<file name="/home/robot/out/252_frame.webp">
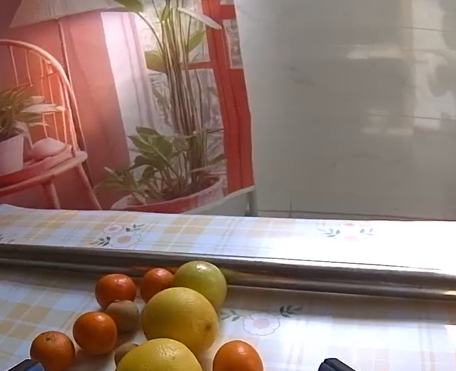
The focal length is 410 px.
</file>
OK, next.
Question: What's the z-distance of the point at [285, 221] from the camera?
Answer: Approximately 500 millimeters

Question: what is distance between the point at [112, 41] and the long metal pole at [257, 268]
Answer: Approximately 812 millimeters

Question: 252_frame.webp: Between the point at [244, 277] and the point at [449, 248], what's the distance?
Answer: Approximately 235 millimeters

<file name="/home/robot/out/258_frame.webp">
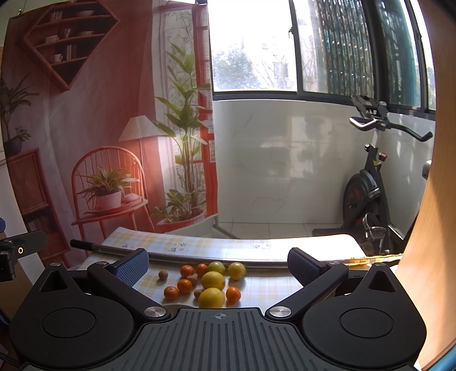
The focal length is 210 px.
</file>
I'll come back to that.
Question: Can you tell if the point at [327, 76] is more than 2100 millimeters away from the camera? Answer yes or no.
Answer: No

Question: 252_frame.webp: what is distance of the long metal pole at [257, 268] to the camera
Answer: Approximately 367 millimeters

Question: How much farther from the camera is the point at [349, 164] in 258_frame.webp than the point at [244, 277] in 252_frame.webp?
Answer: 1041 millimeters

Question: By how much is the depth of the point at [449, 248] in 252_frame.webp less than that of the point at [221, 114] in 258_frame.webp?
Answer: 1033 millimeters

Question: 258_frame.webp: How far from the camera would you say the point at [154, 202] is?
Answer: Approximately 1212 millimeters

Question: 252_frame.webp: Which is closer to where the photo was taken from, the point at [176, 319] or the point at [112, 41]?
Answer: The point at [176, 319]

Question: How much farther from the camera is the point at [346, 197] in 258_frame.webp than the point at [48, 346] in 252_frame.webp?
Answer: 1080 millimeters

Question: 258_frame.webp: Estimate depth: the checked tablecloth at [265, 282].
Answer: Approximately 520 millimeters

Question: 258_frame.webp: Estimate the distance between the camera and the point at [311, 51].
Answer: Approximately 1263 millimeters

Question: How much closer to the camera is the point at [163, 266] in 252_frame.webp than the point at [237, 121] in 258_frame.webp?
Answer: 1059 millimeters

